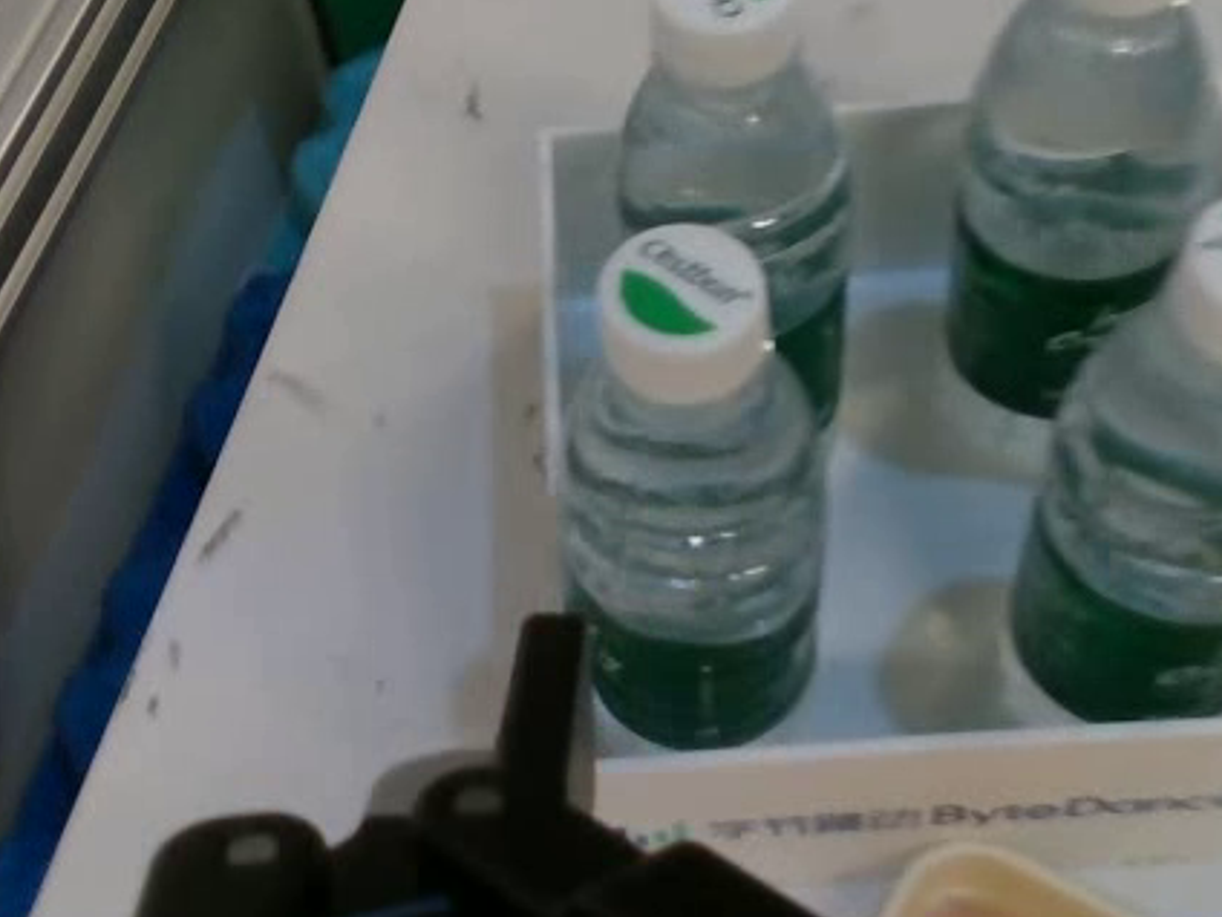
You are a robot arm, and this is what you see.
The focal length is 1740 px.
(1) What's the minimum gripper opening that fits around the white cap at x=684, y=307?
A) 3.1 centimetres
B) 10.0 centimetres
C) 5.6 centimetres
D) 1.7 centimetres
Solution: A) 3.1 centimetres
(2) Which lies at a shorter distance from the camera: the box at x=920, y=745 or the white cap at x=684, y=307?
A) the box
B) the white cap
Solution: B) the white cap
